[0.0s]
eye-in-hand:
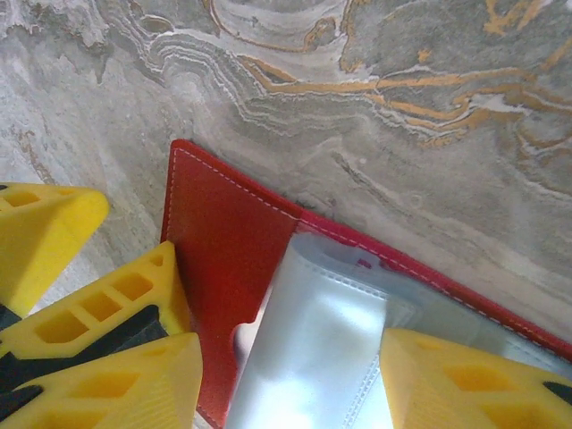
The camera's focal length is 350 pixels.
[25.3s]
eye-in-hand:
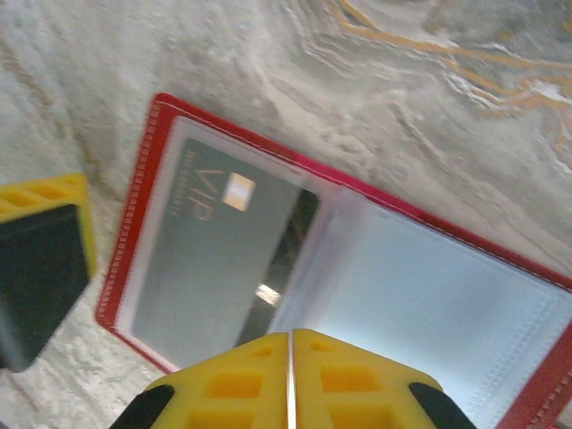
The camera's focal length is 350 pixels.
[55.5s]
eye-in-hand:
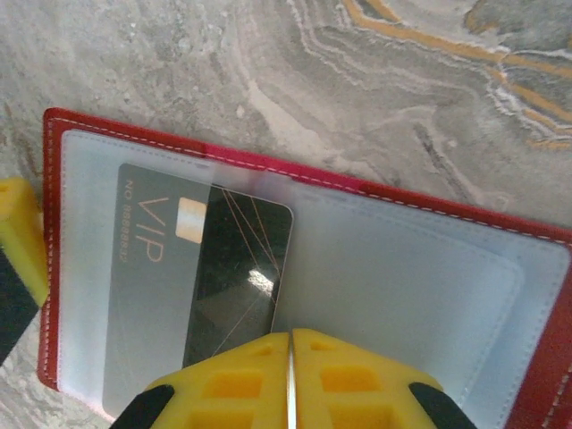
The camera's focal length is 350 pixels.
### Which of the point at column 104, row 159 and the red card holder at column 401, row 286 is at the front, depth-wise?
the red card holder at column 401, row 286

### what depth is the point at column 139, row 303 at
~113 millimeters

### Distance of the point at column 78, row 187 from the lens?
~114 millimeters

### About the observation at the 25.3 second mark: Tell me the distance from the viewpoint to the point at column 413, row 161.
~105 millimeters

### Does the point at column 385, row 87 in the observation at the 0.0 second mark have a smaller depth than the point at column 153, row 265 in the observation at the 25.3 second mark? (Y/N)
Y

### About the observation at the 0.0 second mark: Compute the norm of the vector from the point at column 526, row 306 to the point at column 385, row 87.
~62 millimeters

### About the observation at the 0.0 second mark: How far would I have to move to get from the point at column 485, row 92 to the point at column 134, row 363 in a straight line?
~95 millimeters

